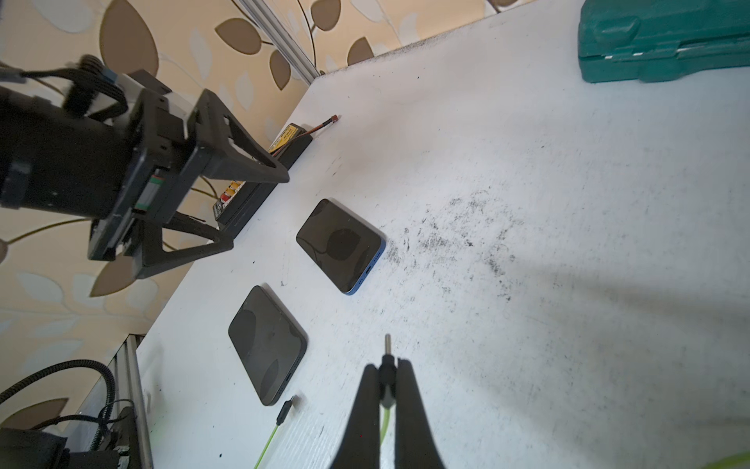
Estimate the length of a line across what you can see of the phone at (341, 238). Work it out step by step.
Actual size ≈ 7.3 cm
Edges: (321, 269), (356, 218)
Size in pixels = √((356 − 321)² + (269 − 218)²) = 62 px
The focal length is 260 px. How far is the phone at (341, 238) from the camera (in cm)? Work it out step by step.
Depth = focal length × actual size ÷ size in pixels = 260 × 7.3 ÷ 62 = 30.6 cm
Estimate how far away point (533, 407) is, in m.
0.162
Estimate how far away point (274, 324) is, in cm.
31.7
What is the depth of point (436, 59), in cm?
42.2
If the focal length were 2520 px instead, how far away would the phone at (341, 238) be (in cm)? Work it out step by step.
Depth = focal length × actual size ÷ size in pixels = 2520 × 7.3 ÷ 62 = 296.7 cm
